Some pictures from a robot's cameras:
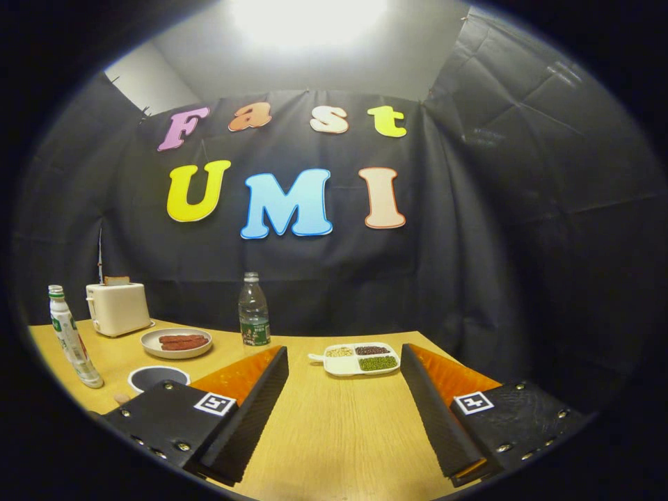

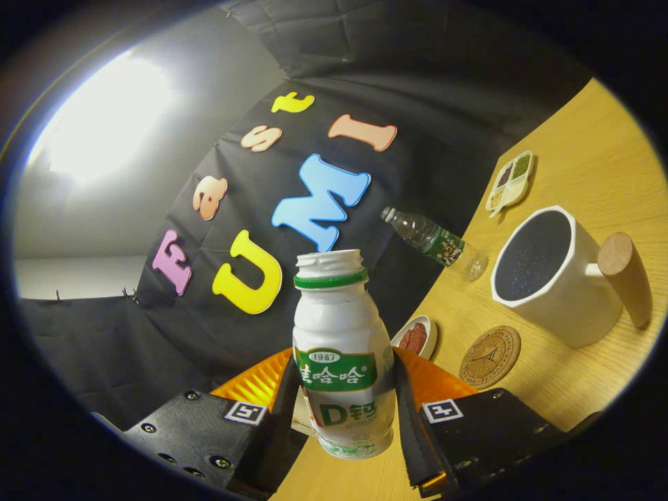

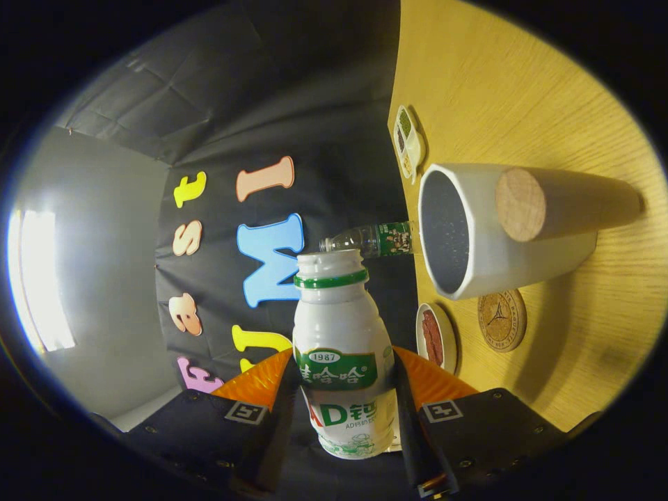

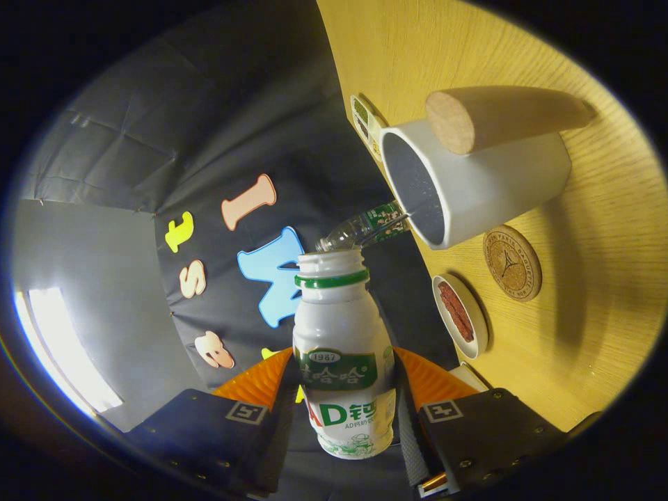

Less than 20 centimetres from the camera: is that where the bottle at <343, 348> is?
yes
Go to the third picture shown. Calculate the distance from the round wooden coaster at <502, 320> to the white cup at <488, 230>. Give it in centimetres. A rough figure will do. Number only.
17
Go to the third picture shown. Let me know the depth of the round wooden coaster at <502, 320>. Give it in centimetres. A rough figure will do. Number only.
17
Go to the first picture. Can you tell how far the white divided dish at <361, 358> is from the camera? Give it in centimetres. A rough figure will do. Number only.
39
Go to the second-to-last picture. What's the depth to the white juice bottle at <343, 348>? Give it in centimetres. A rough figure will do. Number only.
10
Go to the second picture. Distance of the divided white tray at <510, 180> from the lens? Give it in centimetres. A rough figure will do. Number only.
39
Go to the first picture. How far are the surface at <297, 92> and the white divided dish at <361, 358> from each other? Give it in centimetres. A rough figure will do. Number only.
129
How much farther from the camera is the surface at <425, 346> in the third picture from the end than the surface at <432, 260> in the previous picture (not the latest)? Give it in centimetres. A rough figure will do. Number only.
15
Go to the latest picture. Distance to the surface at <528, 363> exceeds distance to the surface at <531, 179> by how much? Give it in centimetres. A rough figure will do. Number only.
9
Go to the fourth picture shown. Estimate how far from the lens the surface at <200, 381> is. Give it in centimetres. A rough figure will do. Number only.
94
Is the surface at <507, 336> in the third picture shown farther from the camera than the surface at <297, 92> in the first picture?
no
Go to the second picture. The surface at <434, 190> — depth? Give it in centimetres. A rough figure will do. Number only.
69
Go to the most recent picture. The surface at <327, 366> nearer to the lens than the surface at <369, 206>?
yes
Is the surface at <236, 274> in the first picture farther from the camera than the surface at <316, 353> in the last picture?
yes
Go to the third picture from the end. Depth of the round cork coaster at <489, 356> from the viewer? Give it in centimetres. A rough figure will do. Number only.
17
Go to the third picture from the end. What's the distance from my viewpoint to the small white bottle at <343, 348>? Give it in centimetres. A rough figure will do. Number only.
10
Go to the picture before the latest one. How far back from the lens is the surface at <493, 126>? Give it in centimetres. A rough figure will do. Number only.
15
